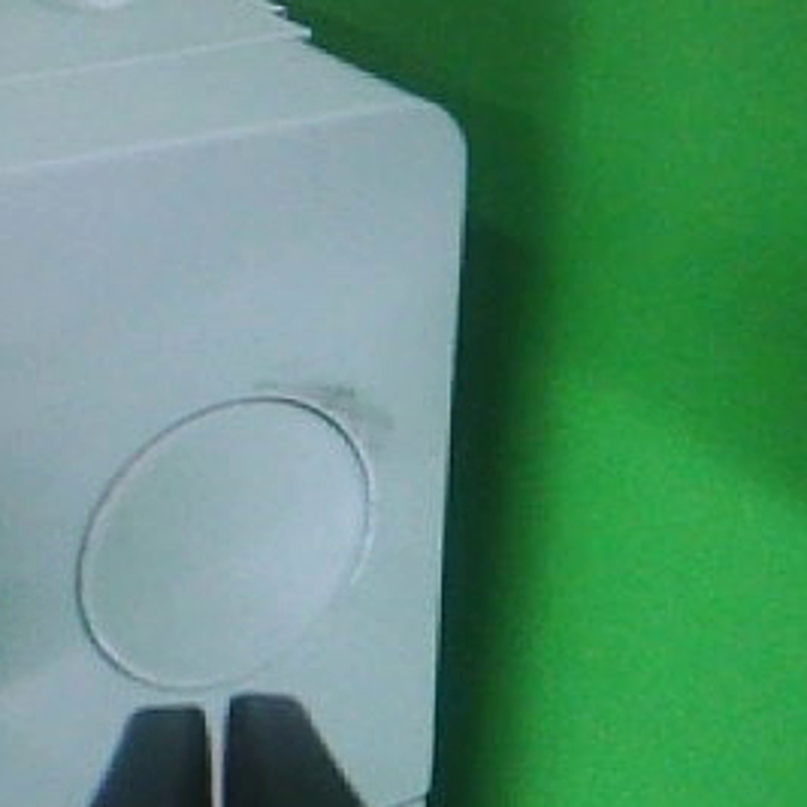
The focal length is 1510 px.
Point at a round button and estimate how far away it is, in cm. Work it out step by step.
Position in the image: (231, 524)
Edges: (108, 655), (337, 427)
Size in the image = sqrt((337 - 108)**2 + (655 - 427)**2) = 323 px
Physical size ~ 3.4 cm
Distance from the camera = focal length * physical size / size in the image = 1510 * 3.4 / 323 = 15.9 cm
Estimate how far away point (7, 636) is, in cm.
15.1
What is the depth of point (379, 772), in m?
0.18
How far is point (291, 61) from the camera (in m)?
0.17
